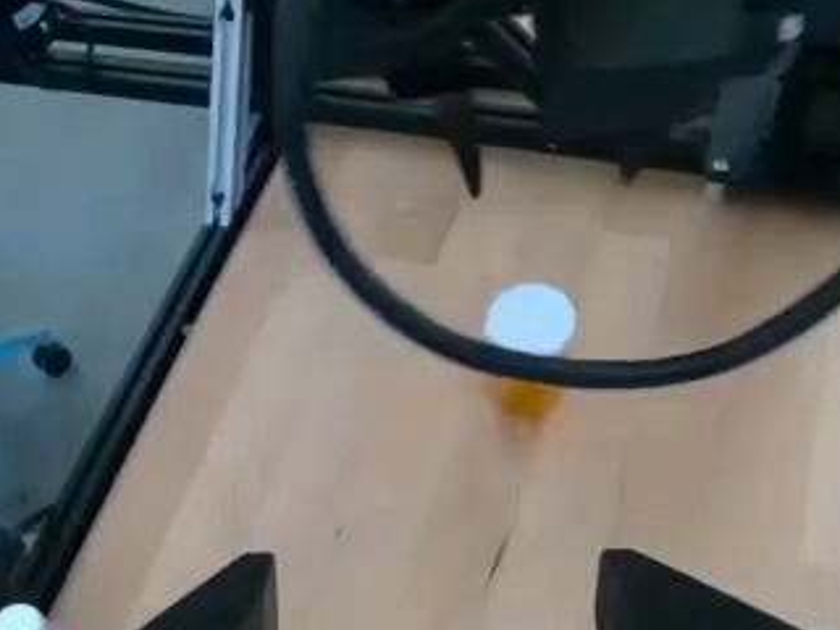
[request] Suppose you drive the end effector forward by 23 cm. Would you still come up short of the white cap at (528, 316)? Return a boolean.
[reply] true
[request] Give me the side offset to the white cap at (528, 316), measured from the fingertips.
[reply] Estimate: 6.9 cm to the right.
